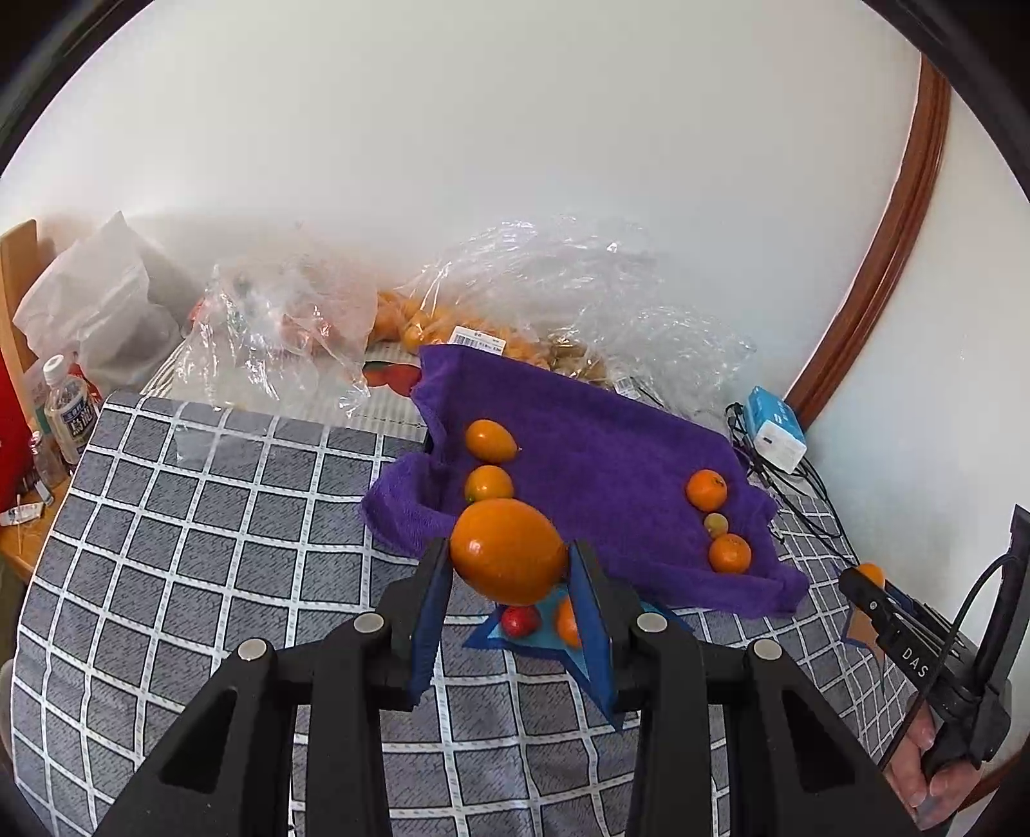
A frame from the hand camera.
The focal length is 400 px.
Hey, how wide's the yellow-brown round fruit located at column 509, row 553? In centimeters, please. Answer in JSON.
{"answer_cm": 3.4}
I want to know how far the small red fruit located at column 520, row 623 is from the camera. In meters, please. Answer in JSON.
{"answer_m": 0.213}
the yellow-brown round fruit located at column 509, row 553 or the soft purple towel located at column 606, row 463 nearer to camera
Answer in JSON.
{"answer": "yellow-brown round fruit"}
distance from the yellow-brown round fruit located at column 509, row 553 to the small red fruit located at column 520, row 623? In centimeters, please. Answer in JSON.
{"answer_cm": 12.8}
